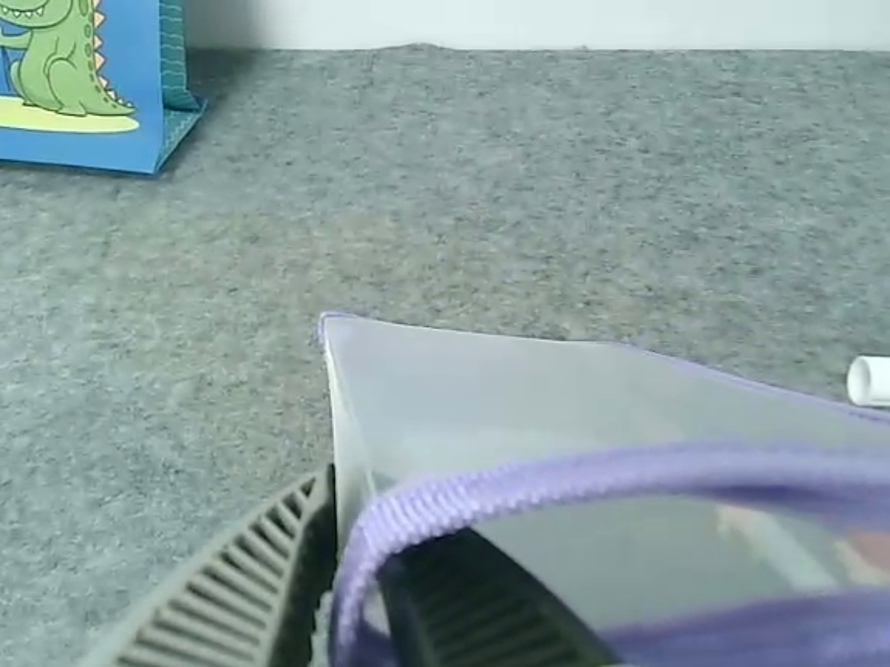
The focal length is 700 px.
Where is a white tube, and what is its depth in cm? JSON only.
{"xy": [867, 382], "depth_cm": 27.7}
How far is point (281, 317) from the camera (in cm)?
33.6
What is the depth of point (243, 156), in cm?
41.6
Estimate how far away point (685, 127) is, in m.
0.398
